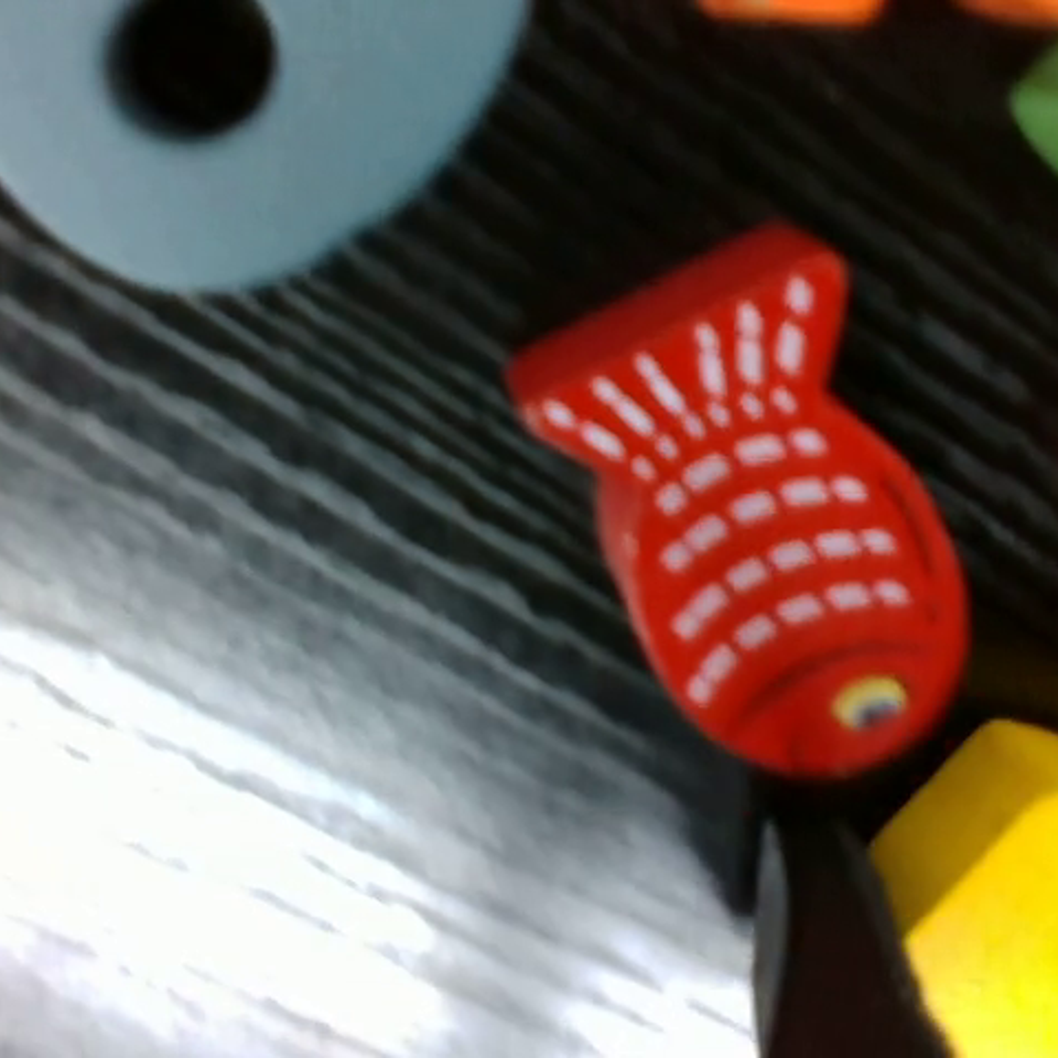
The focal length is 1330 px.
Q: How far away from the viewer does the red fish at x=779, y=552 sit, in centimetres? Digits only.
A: 9.4
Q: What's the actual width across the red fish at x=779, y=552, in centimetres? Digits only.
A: 2.1
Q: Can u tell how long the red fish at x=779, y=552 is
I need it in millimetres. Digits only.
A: 39
